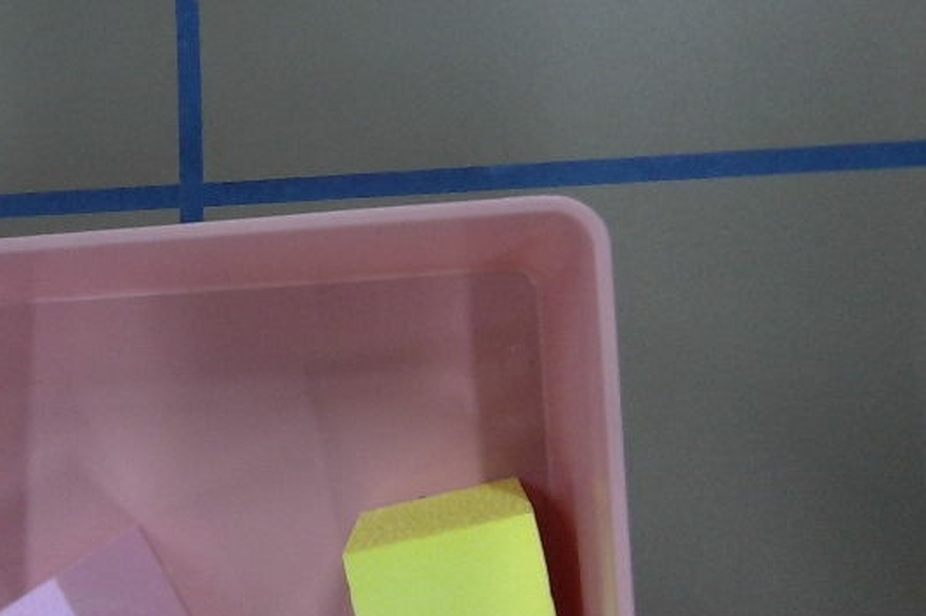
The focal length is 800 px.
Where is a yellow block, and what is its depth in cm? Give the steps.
Position in the image: (445, 570)
Edge pixels: (355, 610), (544, 570)
Size in pixels = √((544 - 355)² + (610 - 570)²) = 193 px
True size ≈ 5.9 cm
Distance from the camera = focal length · true size / size in pixels = 800 · 5.9 / 193 = 24.5 cm
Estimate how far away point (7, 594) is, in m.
0.32
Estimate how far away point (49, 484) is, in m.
0.32
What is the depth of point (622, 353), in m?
0.30
